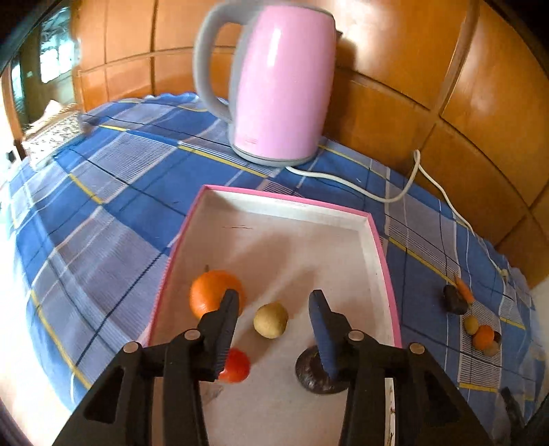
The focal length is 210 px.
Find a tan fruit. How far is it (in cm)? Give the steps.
Position in the image: (270, 320)
Opposite edges: (261, 336), (281, 303)
Apparent size = √((281 − 261)² + (336 − 303)²) = 39 px
Actual size ≈ 2.8 cm
Distance = focal length × actual size / apparent size = 210 × 2.8 / 39 = 15.1 cm
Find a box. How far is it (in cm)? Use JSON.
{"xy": [374, 237], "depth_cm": 20.4}
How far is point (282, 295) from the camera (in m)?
0.18
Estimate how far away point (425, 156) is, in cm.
32.9
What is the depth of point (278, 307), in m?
0.15
